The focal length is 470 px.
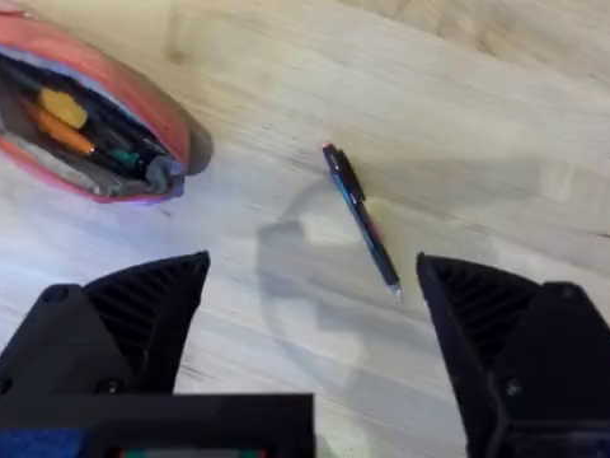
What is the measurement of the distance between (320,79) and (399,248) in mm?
155

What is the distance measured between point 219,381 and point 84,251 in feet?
0.54

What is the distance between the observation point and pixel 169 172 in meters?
0.36

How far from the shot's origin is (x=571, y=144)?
37.5 cm

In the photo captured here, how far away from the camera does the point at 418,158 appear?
38.3 cm

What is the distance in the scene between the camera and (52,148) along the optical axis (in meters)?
0.33

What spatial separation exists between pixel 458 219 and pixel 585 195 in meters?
0.10

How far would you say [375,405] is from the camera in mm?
408

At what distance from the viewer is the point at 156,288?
0.515ft

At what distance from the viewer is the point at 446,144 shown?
14.98 inches

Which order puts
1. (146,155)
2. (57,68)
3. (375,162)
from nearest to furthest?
(57,68), (146,155), (375,162)

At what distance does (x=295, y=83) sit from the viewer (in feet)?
1.25

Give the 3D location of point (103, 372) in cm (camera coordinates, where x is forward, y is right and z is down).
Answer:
(11.5, -5.0, 3.5)

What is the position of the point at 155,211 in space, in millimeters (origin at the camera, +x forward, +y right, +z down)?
(399, -128, -15)

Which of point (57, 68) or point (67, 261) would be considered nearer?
point (57, 68)

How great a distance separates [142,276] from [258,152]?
0.24 meters

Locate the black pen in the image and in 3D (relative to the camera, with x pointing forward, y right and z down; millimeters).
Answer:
[362,219], at (385, 48, -8)

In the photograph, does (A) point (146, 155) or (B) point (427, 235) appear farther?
(B) point (427, 235)
